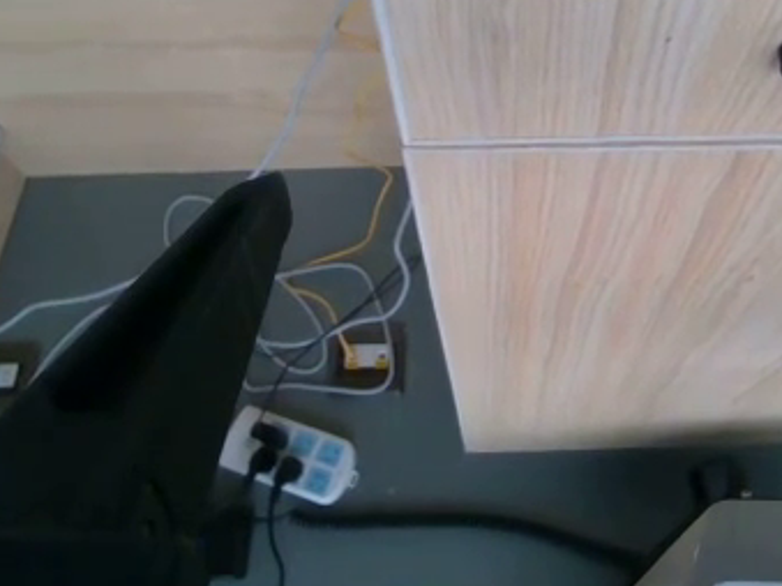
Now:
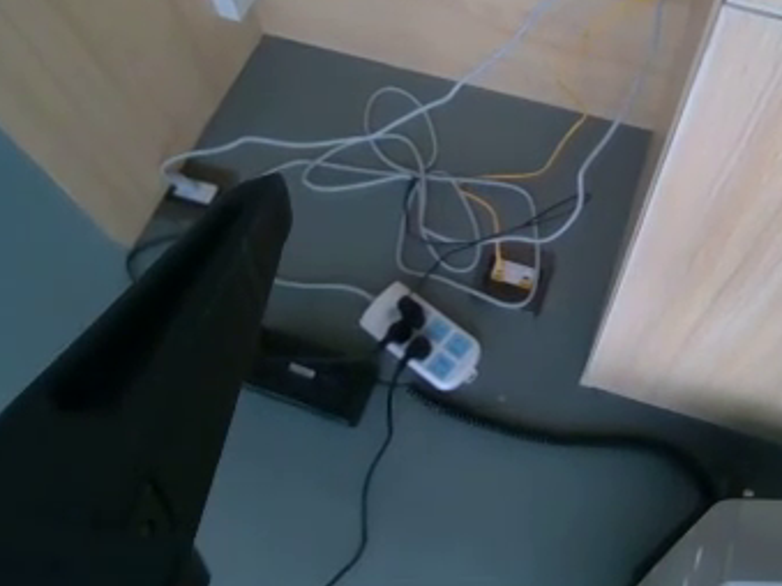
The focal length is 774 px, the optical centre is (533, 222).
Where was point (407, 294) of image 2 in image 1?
[260, 417]
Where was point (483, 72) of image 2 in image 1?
[274, 156]
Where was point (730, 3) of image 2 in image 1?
[408, 145]
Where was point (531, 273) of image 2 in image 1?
[385, 349]
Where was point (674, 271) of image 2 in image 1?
[495, 355]
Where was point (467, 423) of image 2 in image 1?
[362, 529]
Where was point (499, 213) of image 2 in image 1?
[332, 301]
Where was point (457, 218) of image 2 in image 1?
[294, 318]
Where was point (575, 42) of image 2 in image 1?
[358, 105]
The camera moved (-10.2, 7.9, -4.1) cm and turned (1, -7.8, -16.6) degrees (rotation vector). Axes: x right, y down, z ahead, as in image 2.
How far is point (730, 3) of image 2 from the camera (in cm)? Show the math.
Same point in image 1: (408, 145)
Lens distortion: small
With the camera's turn undone = (408, 145) rotated by (-1, 7.8, 16.6) degrees = (538, 142)
Disparity in x = 538 - 730 = -192 px
Pixels from centre = 538 - 533 = 5 px
Depth = (focal length * move right - pixels from centre * move ahead) / disparity = (774 * (-10.2) - 5 * (-4.1)) / (-192) = (-7894.8 - (-20.5)) / (-192) = -7874.3 / (-192) = 41.0 cm
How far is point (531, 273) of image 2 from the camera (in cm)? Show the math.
Same point in image 1: (385, 349)
Lens distortion: small
With the camera's turn undone = (385, 349) rotated by (-1, 7.8, 16.6) degrees = (459, 328)
Disparity in x = 459 - 531 = -72 px
Pixels from centre = 459 - 533 = -74 px
Depth = (focal length * move right - pixels from centre * move ahead) / disparity = (774 * (-10.2) - (-74) * (-4.1)) / (-72) = (-7894.8 - 303.4) / (-72) = -8198.2 / (-72) = 113.9 cm
